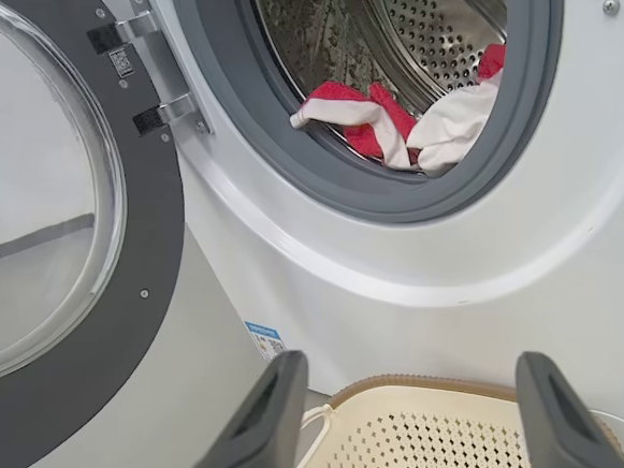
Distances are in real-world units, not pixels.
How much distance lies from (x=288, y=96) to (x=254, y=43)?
0.055 metres

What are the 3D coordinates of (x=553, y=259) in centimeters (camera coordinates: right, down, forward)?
(17.3, 1.7, 35.8)

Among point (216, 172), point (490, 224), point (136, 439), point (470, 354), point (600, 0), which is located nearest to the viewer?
point (600, 0)

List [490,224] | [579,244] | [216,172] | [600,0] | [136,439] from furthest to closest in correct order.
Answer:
[136,439] → [216,172] → [490,224] → [579,244] → [600,0]

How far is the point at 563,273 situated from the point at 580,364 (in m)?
0.093

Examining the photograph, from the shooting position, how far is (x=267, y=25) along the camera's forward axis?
53.0 centimetres

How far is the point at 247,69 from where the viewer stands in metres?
0.512

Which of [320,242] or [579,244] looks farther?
[320,242]

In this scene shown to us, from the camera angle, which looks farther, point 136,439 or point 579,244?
point 136,439

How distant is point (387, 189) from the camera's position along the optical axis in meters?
0.473

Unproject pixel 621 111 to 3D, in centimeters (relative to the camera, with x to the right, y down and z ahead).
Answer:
(17.8, -7.2, 28.7)

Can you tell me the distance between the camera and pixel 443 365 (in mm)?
505

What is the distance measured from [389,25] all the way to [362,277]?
348 mm

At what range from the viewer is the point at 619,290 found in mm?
332

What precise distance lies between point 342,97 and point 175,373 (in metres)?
0.573

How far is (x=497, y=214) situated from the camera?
38.9 cm

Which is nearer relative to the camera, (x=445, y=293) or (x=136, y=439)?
(x=445, y=293)

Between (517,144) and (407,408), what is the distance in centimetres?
30.5

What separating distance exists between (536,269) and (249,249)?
33.3 cm

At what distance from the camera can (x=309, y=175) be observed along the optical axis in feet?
1.650

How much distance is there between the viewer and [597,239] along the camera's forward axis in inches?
12.70

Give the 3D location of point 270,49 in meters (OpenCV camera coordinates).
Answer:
(-0.038, -0.175, 0.530)

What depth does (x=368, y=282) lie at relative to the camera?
1.702ft
